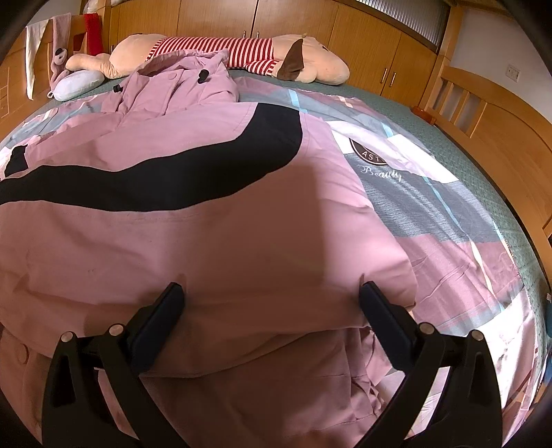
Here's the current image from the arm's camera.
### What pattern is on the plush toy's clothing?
Red and white stripes.

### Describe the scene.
A pink garment with a black stripe is spread out on a bed with patterned bedding, with black gripper fingers in the foreground. Behind it lies a plush toy in striped clothing, near wooden cabinet doors. A wooden bed rail runs along the right side.

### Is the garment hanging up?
No, it's lying flat.

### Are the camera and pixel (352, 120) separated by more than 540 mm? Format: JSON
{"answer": false}

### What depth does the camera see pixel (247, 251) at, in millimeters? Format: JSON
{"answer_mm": 116}

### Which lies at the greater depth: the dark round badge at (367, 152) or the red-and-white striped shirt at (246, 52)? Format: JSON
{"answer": "red-and-white striped shirt"}

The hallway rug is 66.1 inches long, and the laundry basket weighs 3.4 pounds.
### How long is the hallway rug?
The hallway rug is 66.1 inches long.

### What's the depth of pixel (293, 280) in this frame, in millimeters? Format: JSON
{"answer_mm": 109}

